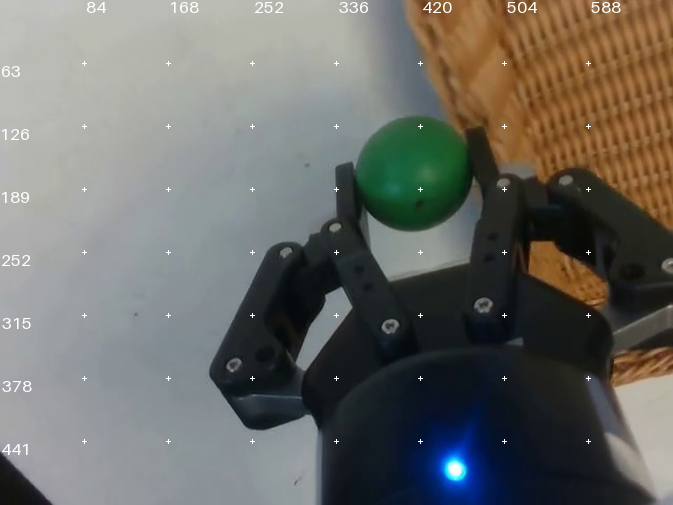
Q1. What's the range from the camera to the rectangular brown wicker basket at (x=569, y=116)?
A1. 33.8 centimeters

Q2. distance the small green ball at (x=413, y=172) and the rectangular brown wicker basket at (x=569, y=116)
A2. 17.6 centimeters

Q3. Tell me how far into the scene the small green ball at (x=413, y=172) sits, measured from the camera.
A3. 20.0 centimeters

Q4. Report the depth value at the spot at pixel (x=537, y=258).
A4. 36.3 centimeters

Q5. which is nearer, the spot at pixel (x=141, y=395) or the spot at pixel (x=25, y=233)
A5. The spot at pixel (x=25, y=233)

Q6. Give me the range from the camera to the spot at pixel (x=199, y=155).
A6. 37.0 centimeters

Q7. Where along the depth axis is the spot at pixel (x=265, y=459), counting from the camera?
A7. 54.5 centimeters

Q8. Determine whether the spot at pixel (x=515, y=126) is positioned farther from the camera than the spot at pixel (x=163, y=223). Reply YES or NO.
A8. NO

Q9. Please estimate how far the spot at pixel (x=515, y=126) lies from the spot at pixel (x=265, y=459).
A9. 35.5 centimeters

